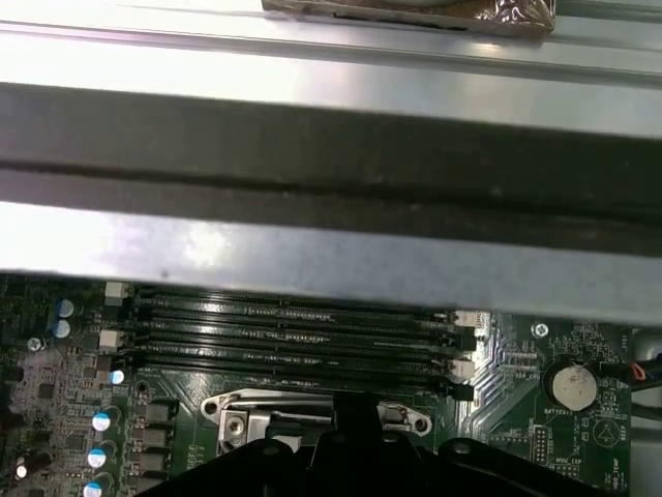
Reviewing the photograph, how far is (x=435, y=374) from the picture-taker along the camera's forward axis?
0.597 feet

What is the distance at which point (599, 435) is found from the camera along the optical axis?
0.184 metres

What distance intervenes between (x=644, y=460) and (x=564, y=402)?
0.203 feet

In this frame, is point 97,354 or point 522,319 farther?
point 522,319

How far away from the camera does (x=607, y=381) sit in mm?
186

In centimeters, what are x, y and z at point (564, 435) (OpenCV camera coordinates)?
(10.7, 8.2, 18.3)

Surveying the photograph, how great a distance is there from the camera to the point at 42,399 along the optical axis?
0.182 metres

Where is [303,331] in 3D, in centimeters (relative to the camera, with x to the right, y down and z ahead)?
(-1.1, 3.5, 18.5)

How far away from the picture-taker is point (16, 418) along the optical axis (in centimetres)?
18.0

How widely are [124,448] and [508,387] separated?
6.84 inches

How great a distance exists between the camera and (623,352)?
186 mm

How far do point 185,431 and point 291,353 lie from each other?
0.190 ft

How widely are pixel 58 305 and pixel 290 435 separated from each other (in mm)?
116

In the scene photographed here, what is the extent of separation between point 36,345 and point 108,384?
36 mm

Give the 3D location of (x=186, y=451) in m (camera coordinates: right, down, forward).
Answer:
(-0.063, 0.088, 0.180)

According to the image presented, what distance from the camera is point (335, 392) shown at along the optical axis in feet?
0.593

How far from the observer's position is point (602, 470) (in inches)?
7.18

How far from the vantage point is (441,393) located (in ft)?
0.602

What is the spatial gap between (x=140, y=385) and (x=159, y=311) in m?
0.035
